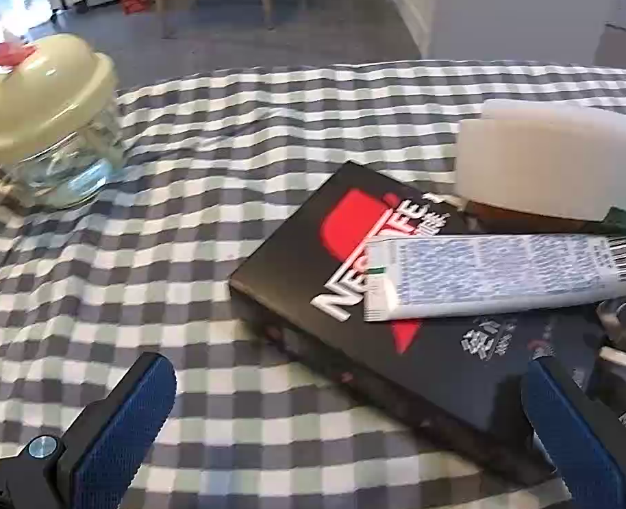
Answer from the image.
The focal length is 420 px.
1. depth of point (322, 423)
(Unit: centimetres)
13.1 centimetres
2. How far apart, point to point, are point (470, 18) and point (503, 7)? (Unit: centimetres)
10.7 centimetres
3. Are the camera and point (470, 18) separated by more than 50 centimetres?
yep
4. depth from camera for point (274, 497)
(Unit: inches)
4.6 inches
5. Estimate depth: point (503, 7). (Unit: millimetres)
981 millimetres
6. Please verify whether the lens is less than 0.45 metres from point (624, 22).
nope
